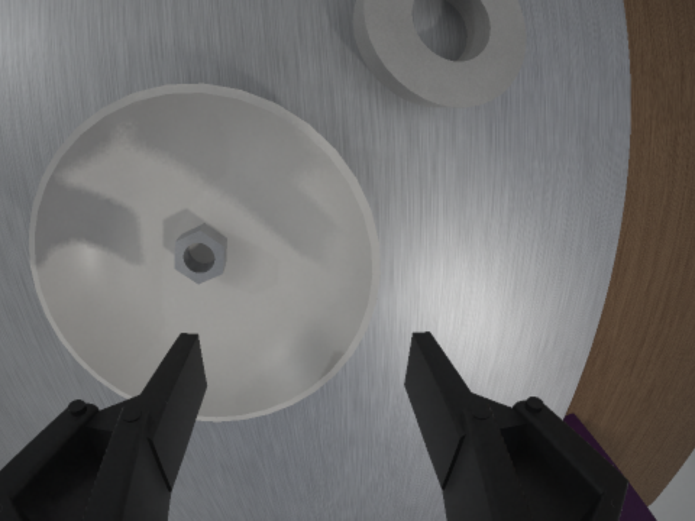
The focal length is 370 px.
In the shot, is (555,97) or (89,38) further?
(555,97)

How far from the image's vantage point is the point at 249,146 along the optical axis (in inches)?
4.86

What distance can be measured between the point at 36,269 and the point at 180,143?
0.076 metres

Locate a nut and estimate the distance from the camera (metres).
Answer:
[191,264], 0.137 metres

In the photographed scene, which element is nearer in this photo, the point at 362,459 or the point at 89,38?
the point at 89,38

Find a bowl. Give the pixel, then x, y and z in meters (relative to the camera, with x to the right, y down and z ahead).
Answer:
[229, 185], at (-0.045, -0.029, 0.134)

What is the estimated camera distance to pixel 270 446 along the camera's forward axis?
194 millimetres

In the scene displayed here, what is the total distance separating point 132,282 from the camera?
0.461 feet

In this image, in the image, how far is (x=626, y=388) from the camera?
1449 millimetres

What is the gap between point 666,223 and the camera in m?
1.105

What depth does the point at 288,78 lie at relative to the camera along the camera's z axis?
0.417 ft

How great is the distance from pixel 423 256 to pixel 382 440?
11.9 cm

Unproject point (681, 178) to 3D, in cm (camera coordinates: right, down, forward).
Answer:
(135.2, -32.0, 104.6)

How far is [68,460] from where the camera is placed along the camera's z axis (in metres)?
0.055

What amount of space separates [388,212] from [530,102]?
86mm

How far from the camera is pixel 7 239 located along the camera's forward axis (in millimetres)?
123

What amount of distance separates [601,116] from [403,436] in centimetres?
21.5

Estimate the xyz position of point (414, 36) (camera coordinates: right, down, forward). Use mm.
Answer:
(25, -77, 112)
